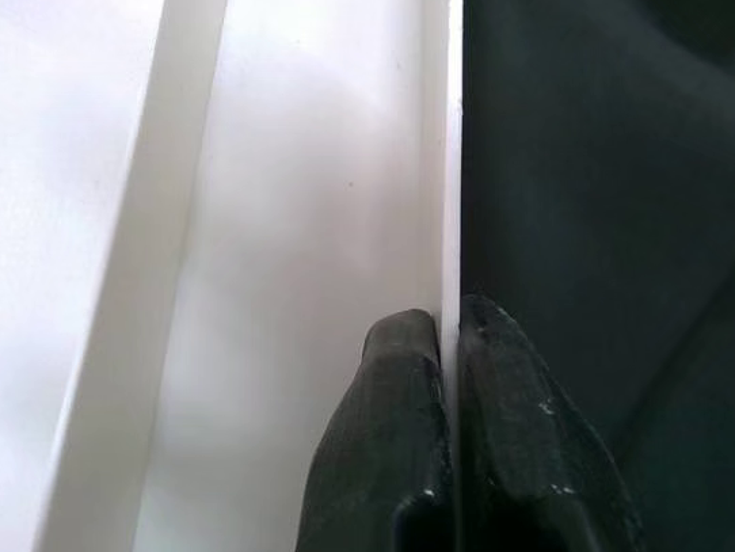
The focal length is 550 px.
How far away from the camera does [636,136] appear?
116mm

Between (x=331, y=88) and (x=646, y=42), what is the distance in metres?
0.080

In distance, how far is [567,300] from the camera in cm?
10.2

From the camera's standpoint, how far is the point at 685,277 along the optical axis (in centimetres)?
10.6

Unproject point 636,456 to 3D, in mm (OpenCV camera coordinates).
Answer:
(48, 32, 95)

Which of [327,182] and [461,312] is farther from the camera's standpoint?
[327,182]

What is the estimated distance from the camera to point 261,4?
0.533ft

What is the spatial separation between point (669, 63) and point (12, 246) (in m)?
0.159

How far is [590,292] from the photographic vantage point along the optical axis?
0.104 meters

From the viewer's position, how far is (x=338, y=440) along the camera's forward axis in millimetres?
66

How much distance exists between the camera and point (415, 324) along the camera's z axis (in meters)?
0.083

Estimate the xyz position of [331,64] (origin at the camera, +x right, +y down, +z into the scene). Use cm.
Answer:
(-1.0, -6.0, 15.9)

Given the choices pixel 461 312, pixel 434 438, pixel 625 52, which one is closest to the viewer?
pixel 434 438

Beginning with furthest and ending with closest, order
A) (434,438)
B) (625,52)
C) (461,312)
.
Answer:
1. (625,52)
2. (461,312)
3. (434,438)

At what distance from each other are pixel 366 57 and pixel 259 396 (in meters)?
0.098

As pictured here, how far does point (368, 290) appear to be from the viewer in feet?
0.430

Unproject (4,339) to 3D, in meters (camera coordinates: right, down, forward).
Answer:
(-0.083, 0.015, 0.130)

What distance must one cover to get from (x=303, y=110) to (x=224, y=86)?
23mm

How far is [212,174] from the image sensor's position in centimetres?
14.7

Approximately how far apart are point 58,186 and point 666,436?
0.146 metres

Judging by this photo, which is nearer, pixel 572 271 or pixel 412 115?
pixel 572 271

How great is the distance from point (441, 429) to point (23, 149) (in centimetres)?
13.5

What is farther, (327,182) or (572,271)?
(327,182)
